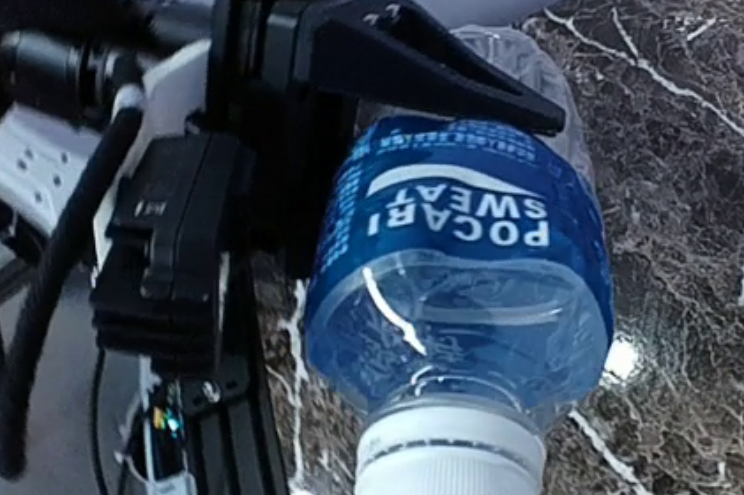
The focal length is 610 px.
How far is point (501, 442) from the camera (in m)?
0.087
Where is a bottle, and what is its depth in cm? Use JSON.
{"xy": [462, 294], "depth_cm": 10.4}
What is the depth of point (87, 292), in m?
0.583
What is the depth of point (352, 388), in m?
0.107
